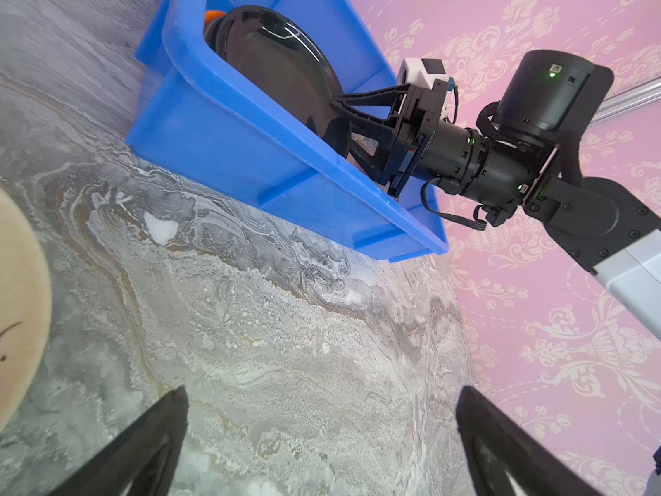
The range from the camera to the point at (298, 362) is 24 centimeters.
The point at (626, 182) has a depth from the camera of 64 centimeters.
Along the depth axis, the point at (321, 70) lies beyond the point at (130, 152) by 11 centimeters.
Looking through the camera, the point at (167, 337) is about 16 centimeters away.
